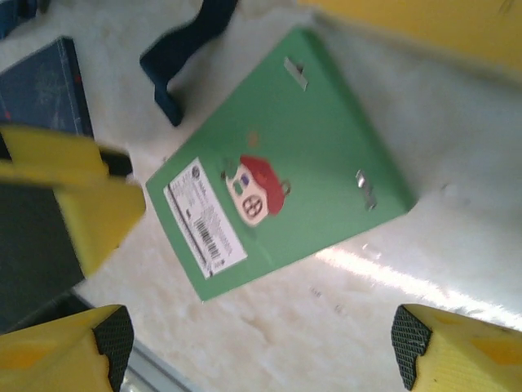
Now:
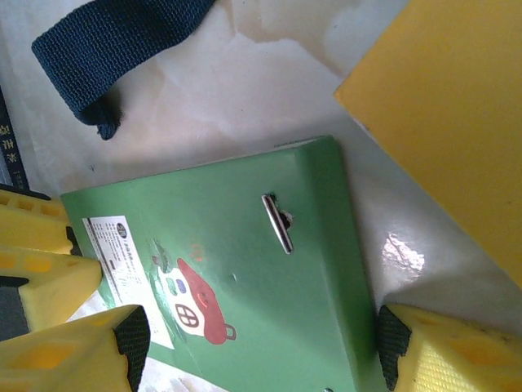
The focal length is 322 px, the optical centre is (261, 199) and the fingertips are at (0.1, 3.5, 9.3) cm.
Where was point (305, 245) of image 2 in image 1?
[313, 75]
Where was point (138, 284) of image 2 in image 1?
[211, 212]
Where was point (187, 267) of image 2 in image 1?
[247, 157]
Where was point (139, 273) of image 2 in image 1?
[211, 201]
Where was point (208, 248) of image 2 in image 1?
[260, 127]
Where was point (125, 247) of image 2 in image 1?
[198, 185]
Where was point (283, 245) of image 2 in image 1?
[302, 85]
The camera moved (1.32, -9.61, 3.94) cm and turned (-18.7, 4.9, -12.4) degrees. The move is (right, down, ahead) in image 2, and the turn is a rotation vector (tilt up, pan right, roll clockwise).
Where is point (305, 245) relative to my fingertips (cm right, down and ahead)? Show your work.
In image 1: (313, 75)
Lens distortion: small
Corrected for the turn = (313, 75) rotated by (18.7, -4.9, 12.4) degrees = (335, -49)
Shift in y = -49 - 245 = -294 px
Pixels from centre = -49 - 199 = -248 px
Depth = (focal length × move down - pixels from centre × move ahead) / shift = (322 × (-9.61) - (-248) × 3.94) / (-294) = (-3094.42 - (-977.12)) / (-294) = -2117.3 / (-294) = 7.2 cm
Right of the camera = (x - centre x) × depth / focal length = (305 - 261) × 7.2 / 322 = 1.0 cm
Down from the camera = (y - centre y) × depth / focal length = (245 - 199) × 7.2 / 322 = 1.0 cm
From the fingertips = (right, down, depth) - fingertips = (1.0, 1.0, 7.2) - (0.1, 3.5, 9.3) = (0.9, -2.5, -2.1) cm
Between the fingers? no
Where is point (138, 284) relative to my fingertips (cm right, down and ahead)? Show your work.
In image 1: (211, 212)
Lens distortion: small
Corrected for the turn = (211, 212) rotated by (18.7, -4.9, 12.4) degrees = (189, 89)
Shift in y = 89 - 284 = -195 px
Pixels from centre = 89 - 199 = -110 px
Depth = (focal length × move down - pixels from centre × move ahead) / shift = (322 × (-9.61) - (-110) × 3.94) / (-195) = (-3094.42 - (-433.4)) / (-195) = -2661.02 / (-195) = 13.6 cm
Right of the camera = (x - centre x) × depth / focal length = (138 - 261) × 13.6 / 322 = -5.2 cm
Down from the camera = (y - centre y) × depth / focal length = (284 - 199) × 13.6 / 322 = 3.6 cm
From the fingertips = (right, down, depth) - fingertips = (-5.2, 3.6, 13.6) - (0.1, 3.5, 9.3) = (-5.3, 0.1, 4.3) cm
Between the fingers? no
